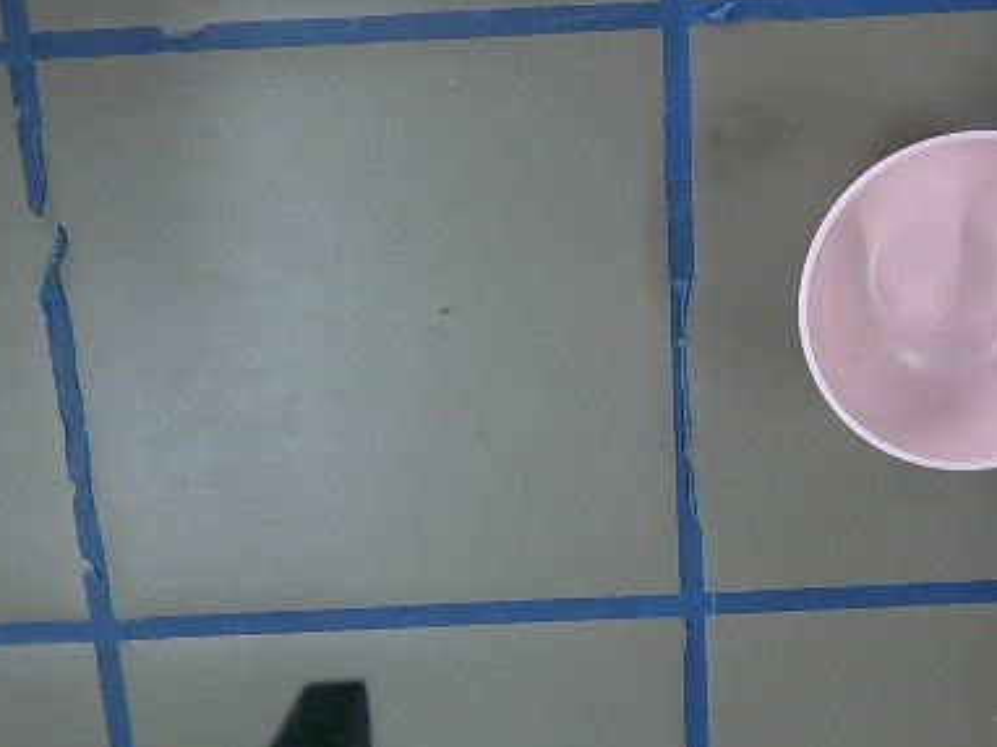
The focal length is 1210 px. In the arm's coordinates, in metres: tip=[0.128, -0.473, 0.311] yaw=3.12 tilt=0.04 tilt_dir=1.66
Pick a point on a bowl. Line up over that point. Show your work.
Bowl: at (977, 270)
Where the gripper would land: (675, 298)
Offset right in the picture ~ 0.115 m
Offset up in the picture ~ 0.008 m
Picture right, in the arm's axes = (cos(yaw), sin(yaw)) = (cos(3.12), sin(3.12)) = (-1.000, 0.022)
Picture up, in the arm's axes = (-sin(yaw), cos(yaw)) = (-0.022, -1.000)
Move = offset right * picture right + offset up * picture up = 0.115 * (-1.000, 0.022) + 0.008 * (-0.022, -1.000) = (-0.115, -0.005) m
Target = tip + move = (0.128, -0.473) + (-0.115, -0.005) = (0.013, -0.478) m
Length of the move = sqrt((-0.115)**2 + (-0.005)**2) = 0.115 m
Lined up before moving (within 0.02 m)? 0.115 >= 0.02, so no
